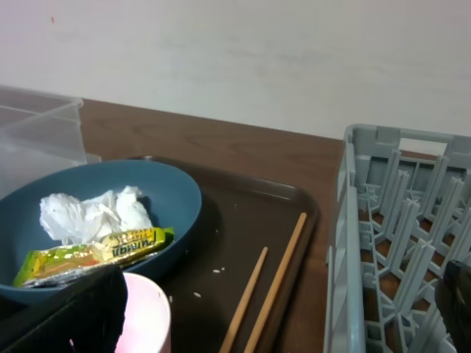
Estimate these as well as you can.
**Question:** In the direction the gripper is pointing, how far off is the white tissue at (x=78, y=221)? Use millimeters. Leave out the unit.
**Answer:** 209

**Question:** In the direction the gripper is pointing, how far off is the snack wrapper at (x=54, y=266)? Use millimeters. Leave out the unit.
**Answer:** 147

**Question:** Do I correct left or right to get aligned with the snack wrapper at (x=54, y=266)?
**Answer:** left

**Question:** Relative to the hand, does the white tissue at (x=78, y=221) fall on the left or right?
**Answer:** left

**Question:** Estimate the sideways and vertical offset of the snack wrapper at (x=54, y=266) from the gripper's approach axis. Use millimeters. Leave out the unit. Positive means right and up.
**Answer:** -197, -118

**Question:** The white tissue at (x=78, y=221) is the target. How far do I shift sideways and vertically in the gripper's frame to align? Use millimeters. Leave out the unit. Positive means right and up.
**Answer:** -210, -111

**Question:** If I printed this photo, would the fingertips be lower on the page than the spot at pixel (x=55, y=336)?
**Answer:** no

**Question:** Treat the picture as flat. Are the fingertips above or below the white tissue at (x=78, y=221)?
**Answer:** below

